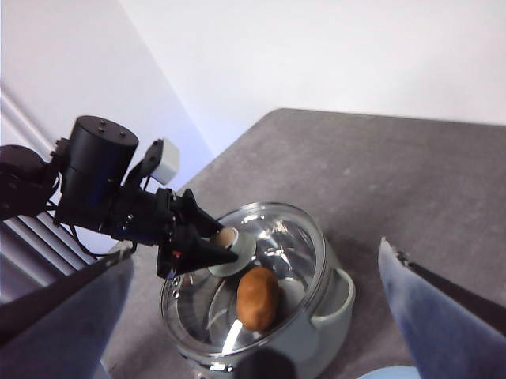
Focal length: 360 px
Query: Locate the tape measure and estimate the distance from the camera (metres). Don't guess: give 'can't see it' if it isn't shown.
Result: can't see it
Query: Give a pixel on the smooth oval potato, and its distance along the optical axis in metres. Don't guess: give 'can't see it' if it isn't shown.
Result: (258, 297), 0.436 m
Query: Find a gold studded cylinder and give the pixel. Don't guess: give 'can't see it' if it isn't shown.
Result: can't see it
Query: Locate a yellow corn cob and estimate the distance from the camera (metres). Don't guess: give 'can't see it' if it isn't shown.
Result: can't see it
